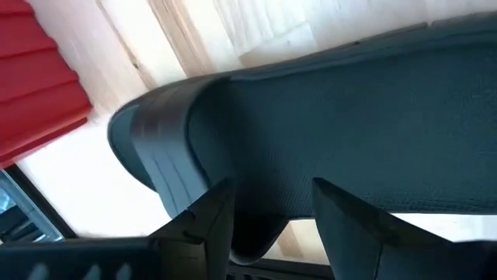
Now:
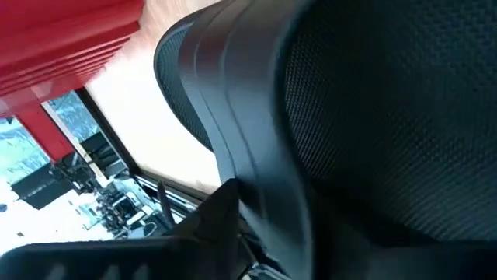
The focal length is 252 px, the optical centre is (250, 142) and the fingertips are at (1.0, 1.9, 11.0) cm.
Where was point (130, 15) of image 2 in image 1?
[80, 115]
